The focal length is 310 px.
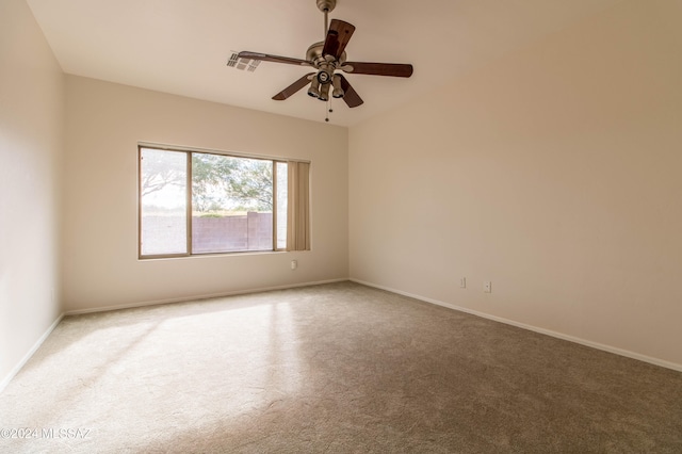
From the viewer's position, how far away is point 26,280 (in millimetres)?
2480

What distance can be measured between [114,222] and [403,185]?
3.74 m

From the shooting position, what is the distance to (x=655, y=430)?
1613 mm

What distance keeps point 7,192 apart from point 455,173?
4022 millimetres

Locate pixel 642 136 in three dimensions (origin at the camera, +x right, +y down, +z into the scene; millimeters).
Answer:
(2290, -685, 2391)

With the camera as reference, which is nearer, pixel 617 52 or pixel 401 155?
pixel 617 52

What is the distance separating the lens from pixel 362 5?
2.46m

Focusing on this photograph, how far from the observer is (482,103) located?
3.47 m

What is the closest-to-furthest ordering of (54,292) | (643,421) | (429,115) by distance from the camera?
(643,421), (54,292), (429,115)

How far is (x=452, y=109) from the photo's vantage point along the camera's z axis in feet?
12.5

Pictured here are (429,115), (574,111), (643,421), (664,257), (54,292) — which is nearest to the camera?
(643,421)

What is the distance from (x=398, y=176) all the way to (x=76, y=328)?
4.17 metres

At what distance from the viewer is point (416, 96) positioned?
4.22 meters

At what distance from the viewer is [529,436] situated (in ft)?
5.15

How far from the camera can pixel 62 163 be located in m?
3.48

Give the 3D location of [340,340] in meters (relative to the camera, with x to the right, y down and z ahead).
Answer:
(0.00, 1.02, 2.82)

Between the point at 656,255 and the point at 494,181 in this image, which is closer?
the point at 656,255

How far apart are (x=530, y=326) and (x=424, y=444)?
2155mm

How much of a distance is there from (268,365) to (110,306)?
2659 mm

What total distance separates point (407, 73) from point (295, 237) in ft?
10.2

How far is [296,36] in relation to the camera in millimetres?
2883

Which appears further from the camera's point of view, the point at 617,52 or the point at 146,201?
the point at 146,201

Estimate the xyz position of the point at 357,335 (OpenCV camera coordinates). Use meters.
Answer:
(0.16, 1.02, 2.95)
